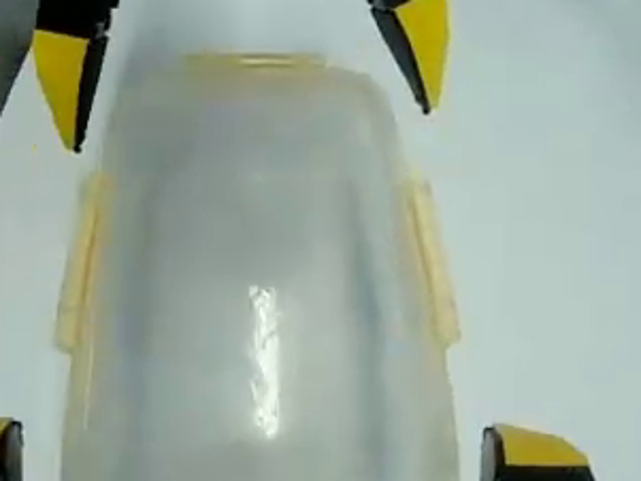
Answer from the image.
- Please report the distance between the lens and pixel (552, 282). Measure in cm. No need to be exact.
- Approximately 23cm.
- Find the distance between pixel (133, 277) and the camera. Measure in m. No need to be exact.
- That's 0.19m.
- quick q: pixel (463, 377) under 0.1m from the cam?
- no
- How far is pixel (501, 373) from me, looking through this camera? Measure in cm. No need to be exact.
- Looks like 20cm.
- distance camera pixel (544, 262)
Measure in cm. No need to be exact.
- It's roughly 23cm from the lens.
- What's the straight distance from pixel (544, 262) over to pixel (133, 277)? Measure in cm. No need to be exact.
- Somewhere around 22cm.
